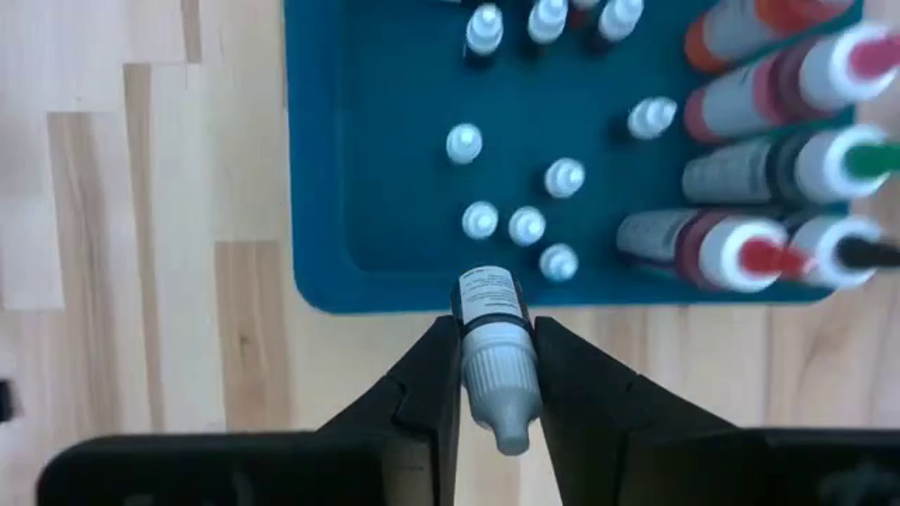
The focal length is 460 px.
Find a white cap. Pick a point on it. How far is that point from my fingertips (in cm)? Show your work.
Where the fingertips would meet: pixel (495, 333), depth ≈ 10.9 cm
White cap: pixel (480, 217), depth ≈ 23.2 cm
Ahead = object depth - fingertip depth = 23.2 - 10.9 = 12.3 cm
Right of the fingertips ≈ 0.4 cm
Down from the fingertips ≈ -3.8 cm
Distance = sqrt(ahead^2 + right^2 + down^2) = sqrt(12.3^2 + 0.4^2 + (-3.8)^2) = 12.9 cm
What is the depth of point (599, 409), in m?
0.067
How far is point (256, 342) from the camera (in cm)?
27.3
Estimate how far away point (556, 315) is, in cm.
27.8
